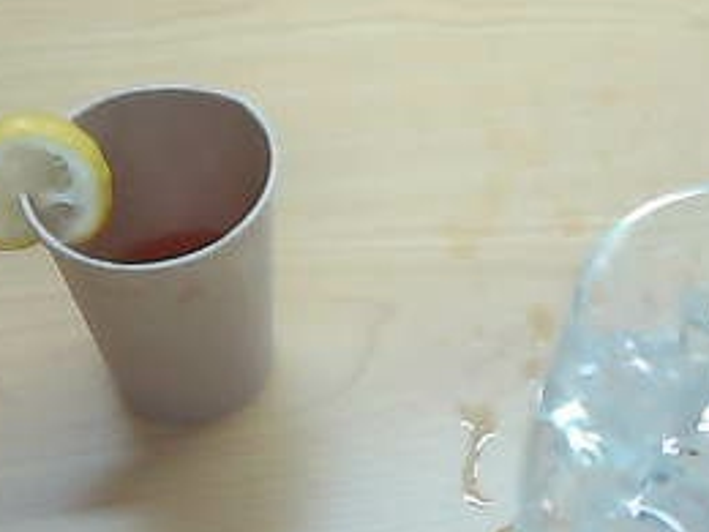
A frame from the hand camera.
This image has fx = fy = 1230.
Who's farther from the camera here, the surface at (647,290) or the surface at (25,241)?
The surface at (647,290).

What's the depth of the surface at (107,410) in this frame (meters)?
0.425 metres.

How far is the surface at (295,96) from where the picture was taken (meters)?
0.522 metres.

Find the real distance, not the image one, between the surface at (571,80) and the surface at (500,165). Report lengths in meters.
0.061 metres.

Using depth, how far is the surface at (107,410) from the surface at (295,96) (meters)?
0.163 metres.

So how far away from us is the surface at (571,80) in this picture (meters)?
0.521 metres.

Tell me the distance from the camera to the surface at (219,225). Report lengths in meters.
0.418 metres.

